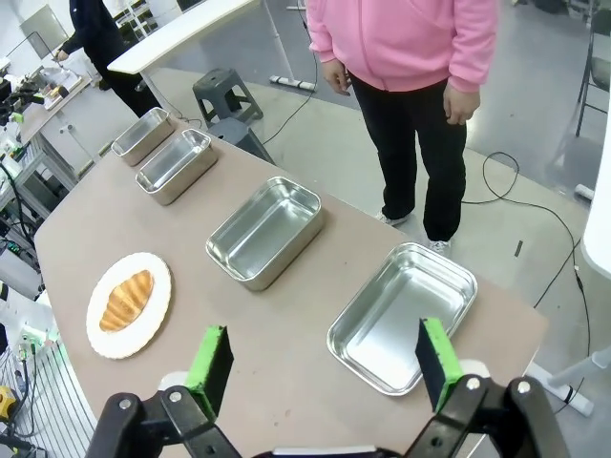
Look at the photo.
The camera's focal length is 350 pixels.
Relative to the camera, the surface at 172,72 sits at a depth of 12.1 feet.
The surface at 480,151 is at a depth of 5.5 feet.
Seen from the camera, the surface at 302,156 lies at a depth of 6.8 feet.
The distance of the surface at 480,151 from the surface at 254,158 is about 4.8 feet.
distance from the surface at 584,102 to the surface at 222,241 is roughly 6.8 feet
